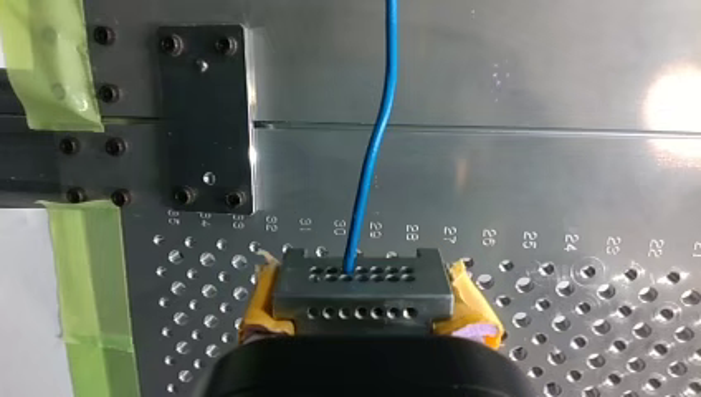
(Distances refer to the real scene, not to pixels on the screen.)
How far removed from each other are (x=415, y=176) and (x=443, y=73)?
2.08 inches

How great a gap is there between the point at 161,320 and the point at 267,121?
145 millimetres

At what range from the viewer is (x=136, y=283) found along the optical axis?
12.17 inches

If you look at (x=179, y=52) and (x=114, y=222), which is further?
(x=114, y=222)

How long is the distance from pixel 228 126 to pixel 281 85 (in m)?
0.036

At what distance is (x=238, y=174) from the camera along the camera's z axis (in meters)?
0.273

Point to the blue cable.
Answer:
[377,144]

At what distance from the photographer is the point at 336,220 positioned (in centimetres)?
27.5

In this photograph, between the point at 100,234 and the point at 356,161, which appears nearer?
the point at 356,161

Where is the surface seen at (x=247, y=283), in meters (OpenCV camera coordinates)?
(-0.063, 0.042, 0.295)

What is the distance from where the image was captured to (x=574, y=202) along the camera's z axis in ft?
0.816

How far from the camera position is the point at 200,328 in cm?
30.9

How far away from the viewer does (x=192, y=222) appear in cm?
29.1

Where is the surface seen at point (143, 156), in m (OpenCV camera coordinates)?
(-0.120, -0.032, 0.286)

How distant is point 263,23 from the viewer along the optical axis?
25.5 centimetres

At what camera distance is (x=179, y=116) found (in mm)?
273

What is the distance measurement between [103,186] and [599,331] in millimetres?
290

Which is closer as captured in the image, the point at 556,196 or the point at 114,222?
the point at 556,196
